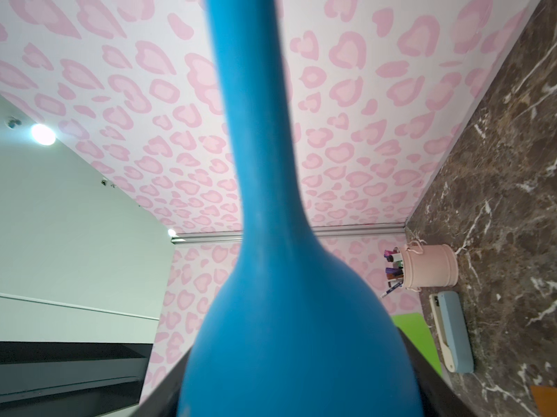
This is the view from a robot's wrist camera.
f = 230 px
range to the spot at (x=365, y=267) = 84.6 centimetres.
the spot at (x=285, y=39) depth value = 38.2 centimetres.
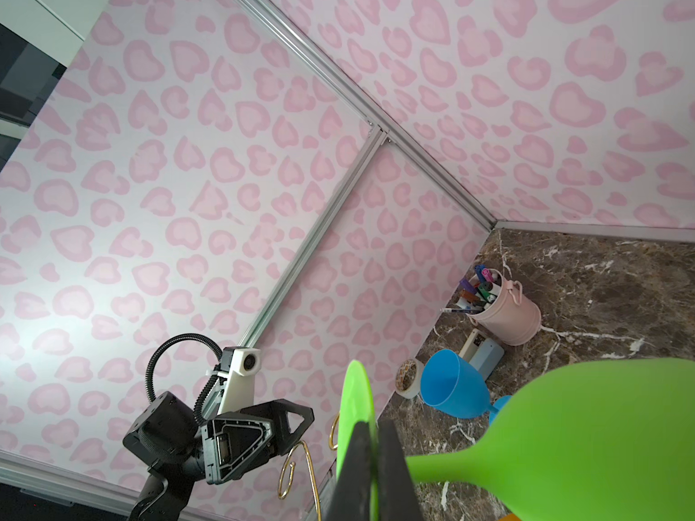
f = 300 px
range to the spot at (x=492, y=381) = 55.7 centimetres.
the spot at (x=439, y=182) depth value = 78.7 centimetres.
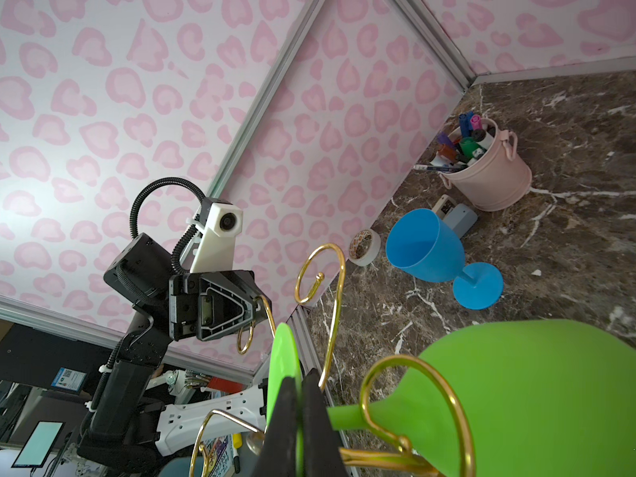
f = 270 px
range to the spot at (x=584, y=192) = 39.4 centimetres.
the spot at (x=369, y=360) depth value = 54.9 centimetres.
